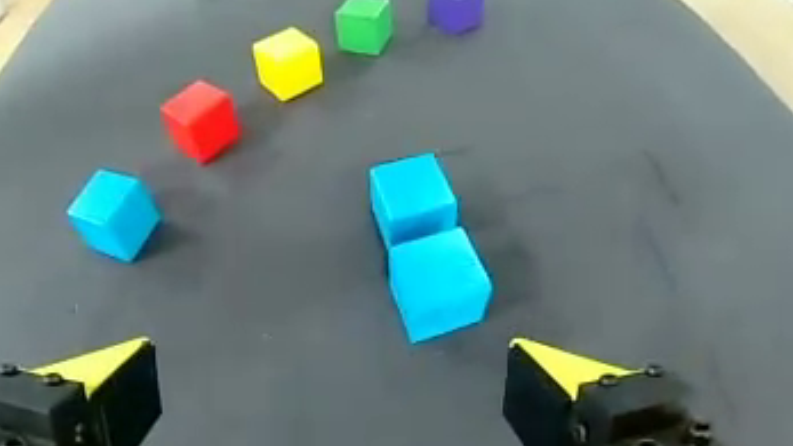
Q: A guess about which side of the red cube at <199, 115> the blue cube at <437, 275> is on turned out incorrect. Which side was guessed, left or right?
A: left
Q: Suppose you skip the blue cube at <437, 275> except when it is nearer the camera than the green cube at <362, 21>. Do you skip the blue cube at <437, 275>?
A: no
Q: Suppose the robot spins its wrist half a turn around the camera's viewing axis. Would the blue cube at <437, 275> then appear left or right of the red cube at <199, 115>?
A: left
